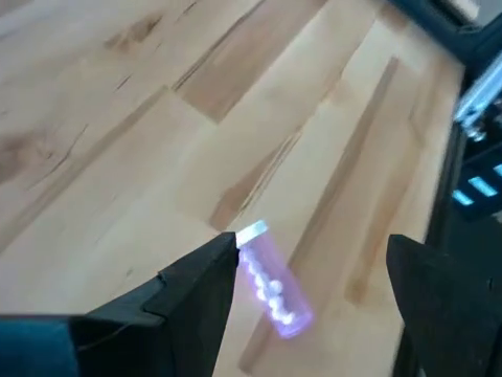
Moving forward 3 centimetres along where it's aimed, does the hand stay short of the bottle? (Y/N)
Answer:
Y
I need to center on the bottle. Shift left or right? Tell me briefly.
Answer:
Pretty sure it's left.
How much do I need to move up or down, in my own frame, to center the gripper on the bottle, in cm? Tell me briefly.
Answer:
Approximately 5.7 centimetres down.
